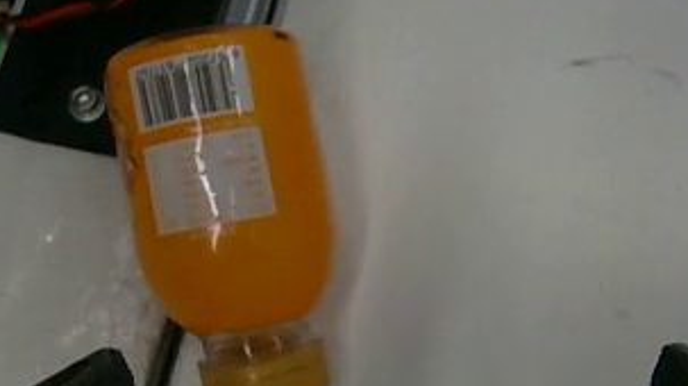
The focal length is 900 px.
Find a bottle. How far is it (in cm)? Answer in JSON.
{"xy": [212, 123], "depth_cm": 26.1}
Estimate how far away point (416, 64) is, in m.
0.34
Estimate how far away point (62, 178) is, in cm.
31.9
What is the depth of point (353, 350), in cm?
31.3
